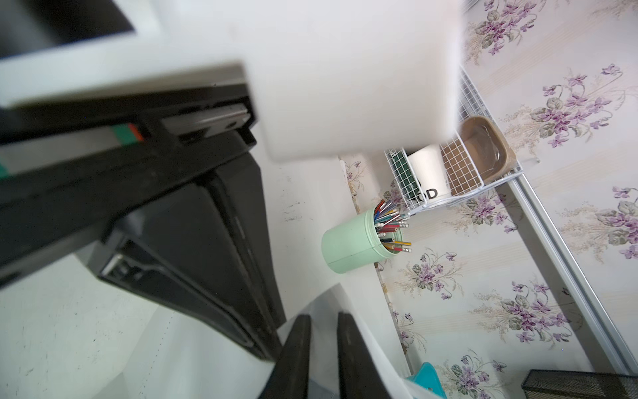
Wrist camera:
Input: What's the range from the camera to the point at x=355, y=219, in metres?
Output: ~0.488 metres
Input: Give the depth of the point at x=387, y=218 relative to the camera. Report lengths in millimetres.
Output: ~500 millimetres
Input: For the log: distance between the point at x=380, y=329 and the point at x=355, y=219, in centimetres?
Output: ~28.2 centimetres
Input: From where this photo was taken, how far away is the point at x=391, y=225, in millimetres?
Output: ~497 millimetres
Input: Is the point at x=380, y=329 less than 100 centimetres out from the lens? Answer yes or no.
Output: Yes
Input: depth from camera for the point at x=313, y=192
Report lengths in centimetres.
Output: ~59.6 centimetres
